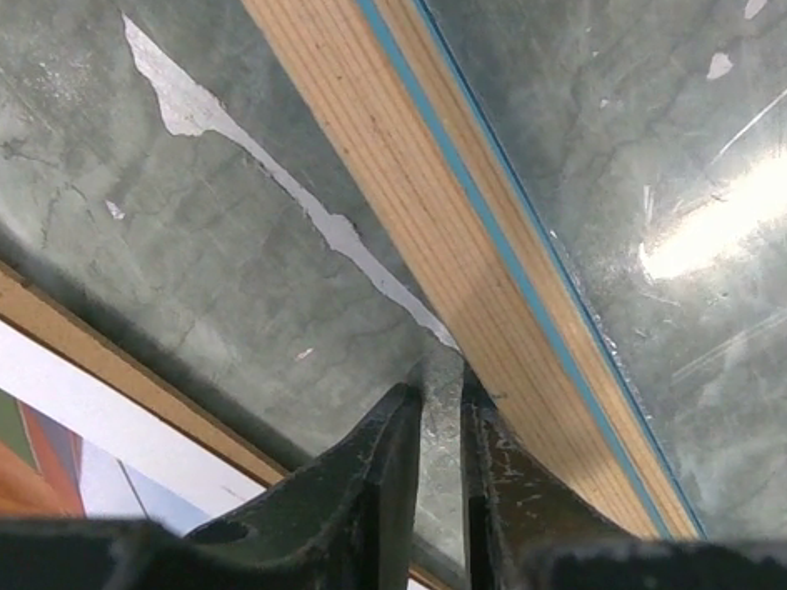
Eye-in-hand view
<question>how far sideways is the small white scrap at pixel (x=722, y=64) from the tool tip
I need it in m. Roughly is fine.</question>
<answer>Right by 0.05 meters</answer>
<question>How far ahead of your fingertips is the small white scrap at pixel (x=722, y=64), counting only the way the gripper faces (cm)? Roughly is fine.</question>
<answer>3 centimeters</answer>
